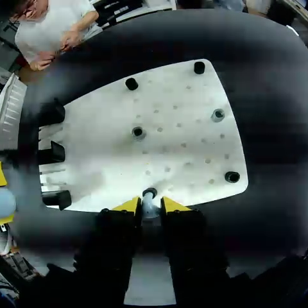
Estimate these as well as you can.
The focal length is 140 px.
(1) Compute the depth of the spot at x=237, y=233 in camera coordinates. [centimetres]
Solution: 11.4 cm.
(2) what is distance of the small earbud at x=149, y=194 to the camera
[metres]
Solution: 0.122 m.
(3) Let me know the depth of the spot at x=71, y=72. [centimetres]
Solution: 18.9 cm.
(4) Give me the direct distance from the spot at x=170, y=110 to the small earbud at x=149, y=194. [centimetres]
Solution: 8.7 cm.
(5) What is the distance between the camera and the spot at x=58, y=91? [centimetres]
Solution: 19.1 cm.
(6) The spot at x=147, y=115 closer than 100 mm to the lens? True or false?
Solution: False.
